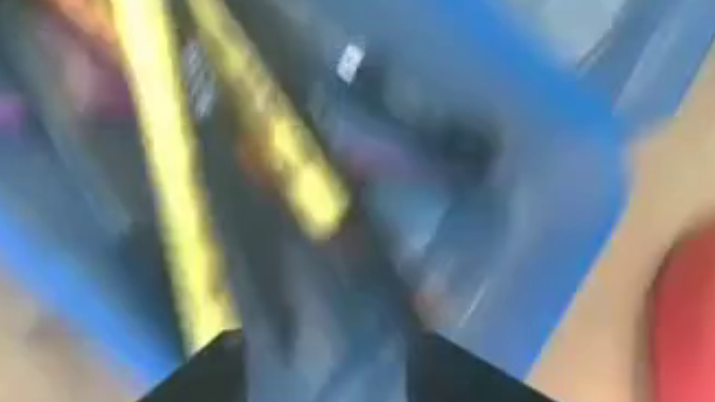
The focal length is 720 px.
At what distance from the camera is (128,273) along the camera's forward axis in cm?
17.0

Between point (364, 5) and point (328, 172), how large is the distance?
0.224 ft

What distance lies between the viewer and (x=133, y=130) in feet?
0.58

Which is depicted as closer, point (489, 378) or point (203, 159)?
point (489, 378)

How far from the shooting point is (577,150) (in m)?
0.22

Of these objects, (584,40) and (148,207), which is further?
(584,40)

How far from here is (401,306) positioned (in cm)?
19.5

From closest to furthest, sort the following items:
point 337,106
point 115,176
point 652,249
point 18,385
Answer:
point 18,385, point 115,176, point 337,106, point 652,249

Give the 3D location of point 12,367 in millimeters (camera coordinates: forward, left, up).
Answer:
(153, 80, -38)

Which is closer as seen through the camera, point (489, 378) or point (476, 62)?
point (489, 378)

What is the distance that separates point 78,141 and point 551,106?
5.44 inches

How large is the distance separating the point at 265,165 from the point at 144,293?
44mm

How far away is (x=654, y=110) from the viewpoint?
0.26 m

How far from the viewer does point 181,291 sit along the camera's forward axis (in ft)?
0.52

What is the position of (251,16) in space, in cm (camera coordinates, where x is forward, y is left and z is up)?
(19.9, 2.9, 5.0)

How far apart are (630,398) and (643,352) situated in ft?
0.06

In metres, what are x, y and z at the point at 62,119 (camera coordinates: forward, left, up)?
(0.166, 0.071, 0.020)

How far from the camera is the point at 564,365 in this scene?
0.22 meters

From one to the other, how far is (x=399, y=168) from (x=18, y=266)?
108 millimetres

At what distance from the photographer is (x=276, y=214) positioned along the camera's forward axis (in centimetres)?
18.1

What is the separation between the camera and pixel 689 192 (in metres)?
0.27

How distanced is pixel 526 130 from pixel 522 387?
14.6 centimetres

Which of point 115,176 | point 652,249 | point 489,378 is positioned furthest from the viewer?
point 652,249
